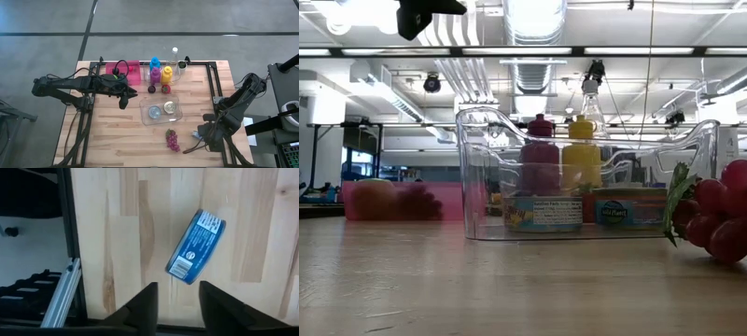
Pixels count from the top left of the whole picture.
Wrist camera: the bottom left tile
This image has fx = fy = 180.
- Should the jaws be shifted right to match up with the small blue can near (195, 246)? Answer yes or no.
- Yes
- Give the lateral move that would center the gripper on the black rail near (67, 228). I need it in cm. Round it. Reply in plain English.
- Seen from the wrist camera, the black rail near (67, 228) is offset from the fingertips by 16 centimeters left.
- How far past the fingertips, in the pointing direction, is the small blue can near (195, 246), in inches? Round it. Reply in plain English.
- The approach depth from the fingertips to the small blue can near (195, 246) is about 3 inches.
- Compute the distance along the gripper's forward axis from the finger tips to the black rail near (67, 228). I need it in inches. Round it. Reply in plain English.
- The along-axis distance from the fingertips to the black rail near (67, 228) works out to 7 inches.
